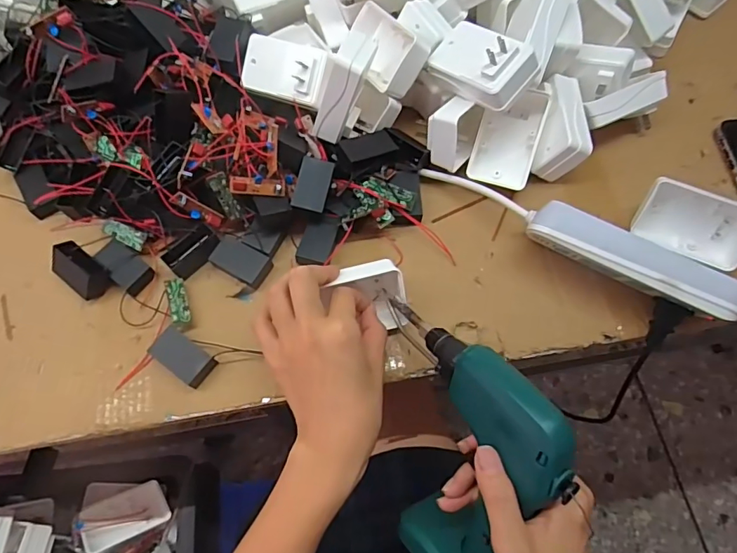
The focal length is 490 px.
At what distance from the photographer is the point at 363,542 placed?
0.468m

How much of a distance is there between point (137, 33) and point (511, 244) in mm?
404

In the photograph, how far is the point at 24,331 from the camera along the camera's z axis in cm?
42.8

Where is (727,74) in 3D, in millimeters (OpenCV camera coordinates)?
(385, -217, 523)

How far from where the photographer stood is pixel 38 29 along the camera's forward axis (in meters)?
0.435

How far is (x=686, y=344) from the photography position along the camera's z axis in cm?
116.2

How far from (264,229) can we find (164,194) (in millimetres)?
87

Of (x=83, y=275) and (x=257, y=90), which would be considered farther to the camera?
(x=257, y=90)

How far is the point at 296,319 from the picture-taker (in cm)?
34.0

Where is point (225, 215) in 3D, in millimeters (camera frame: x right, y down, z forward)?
(-128, -54, 440)

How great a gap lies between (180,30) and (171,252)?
22.3 centimetres

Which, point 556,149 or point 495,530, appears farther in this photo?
point 556,149

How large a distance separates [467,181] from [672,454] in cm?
95.6

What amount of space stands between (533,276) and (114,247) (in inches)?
14.85

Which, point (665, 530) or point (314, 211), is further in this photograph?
point (665, 530)

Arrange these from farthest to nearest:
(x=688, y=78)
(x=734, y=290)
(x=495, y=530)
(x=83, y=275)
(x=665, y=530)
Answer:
(x=665, y=530) → (x=688, y=78) → (x=83, y=275) → (x=734, y=290) → (x=495, y=530)

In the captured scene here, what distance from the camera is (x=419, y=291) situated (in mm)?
437

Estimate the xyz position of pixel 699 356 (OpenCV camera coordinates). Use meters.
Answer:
(0.782, 0.188, 1.155)

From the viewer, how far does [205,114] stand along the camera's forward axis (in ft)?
1.437

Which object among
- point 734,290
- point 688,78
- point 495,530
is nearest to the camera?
point 495,530

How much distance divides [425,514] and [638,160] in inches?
15.39

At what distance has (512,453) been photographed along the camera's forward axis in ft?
0.979

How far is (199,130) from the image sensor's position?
1.433 feet
